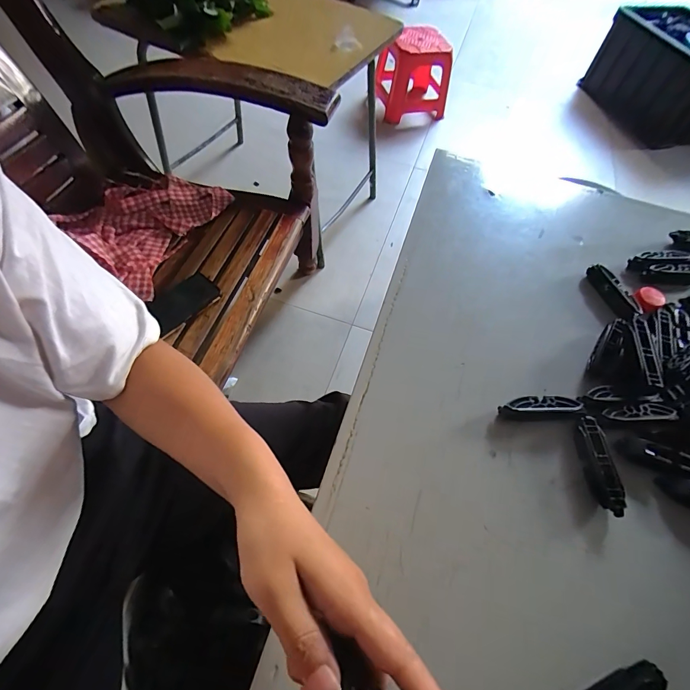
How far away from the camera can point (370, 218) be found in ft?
4.242

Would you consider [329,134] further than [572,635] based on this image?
Yes

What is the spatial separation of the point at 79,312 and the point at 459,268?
376mm

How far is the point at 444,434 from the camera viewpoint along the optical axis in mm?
324

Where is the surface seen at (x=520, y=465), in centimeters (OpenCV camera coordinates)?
(15.4, 10.6, 31.8)

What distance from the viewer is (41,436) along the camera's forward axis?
10.73 inches

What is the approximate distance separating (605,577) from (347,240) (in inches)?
43.65

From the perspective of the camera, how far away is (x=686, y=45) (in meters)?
1.515

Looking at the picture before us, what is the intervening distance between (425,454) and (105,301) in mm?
282

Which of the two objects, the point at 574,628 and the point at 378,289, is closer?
the point at 574,628

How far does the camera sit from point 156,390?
0.287 metres

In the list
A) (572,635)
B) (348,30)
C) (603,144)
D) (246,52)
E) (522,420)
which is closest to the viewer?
(572,635)

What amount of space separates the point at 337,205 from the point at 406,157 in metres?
0.418

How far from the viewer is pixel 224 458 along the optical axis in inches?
9.39

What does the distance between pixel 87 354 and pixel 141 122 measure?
1149 millimetres

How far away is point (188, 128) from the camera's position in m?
1.398

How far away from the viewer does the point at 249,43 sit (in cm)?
97.3

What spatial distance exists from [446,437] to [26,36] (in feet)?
3.611

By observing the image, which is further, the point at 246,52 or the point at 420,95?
the point at 420,95

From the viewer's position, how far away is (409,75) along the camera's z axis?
1889mm

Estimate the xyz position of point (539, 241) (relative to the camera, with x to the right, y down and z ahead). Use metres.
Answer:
(0.247, -0.131, 0.460)

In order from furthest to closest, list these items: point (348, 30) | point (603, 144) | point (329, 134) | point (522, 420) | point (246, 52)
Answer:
point (603, 144) → point (329, 134) → point (246, 52) → point (348, 30) → point (522, 420)

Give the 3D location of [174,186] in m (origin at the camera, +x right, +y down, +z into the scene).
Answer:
(-0.399, -0.371, 0.847)
